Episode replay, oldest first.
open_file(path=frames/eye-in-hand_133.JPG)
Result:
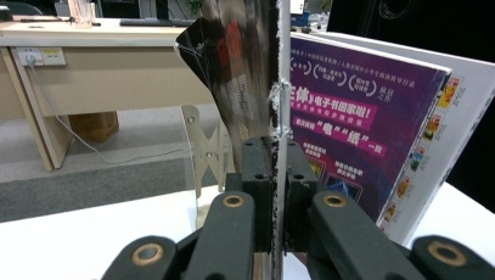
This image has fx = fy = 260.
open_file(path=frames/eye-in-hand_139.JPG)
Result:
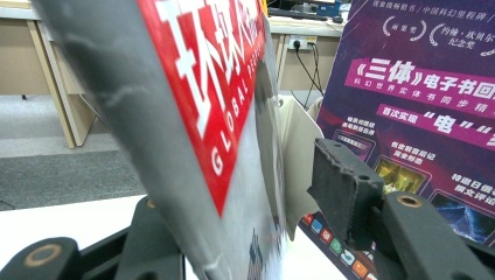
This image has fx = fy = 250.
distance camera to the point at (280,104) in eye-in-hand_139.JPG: 254 millimeters
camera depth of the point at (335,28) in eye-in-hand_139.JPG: 1485 millimeters
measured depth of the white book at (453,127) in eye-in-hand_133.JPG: 244 millimeters
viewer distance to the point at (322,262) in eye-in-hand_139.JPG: 276 millimeters
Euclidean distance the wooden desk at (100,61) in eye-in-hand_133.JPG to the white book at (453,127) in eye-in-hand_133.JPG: 1449 millimeters
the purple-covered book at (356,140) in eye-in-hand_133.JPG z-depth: 252 millimeters
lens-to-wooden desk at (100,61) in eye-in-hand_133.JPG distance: 1299 millimeters
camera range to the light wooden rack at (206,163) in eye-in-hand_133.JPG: 382 millimeters
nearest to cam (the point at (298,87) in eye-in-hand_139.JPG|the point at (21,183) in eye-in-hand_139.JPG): The point at (21,183) in eye-in-hand_139.JPG
